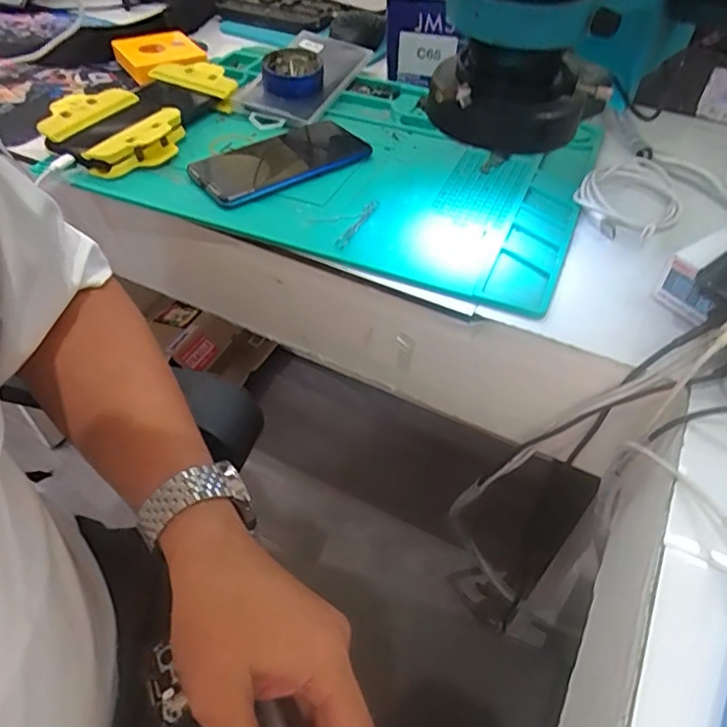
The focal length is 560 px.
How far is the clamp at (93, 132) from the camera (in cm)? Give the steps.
Edges: (40, 134), (181, 113)
Physical span ~ 13.0 cm
Apparent span = sqrt((181 - 40)**2 + (134 - 113)**2) = 143 px
Depth = focal length * physical span / apparent span = 560 * 13.0 / 143 = 50.9 cm
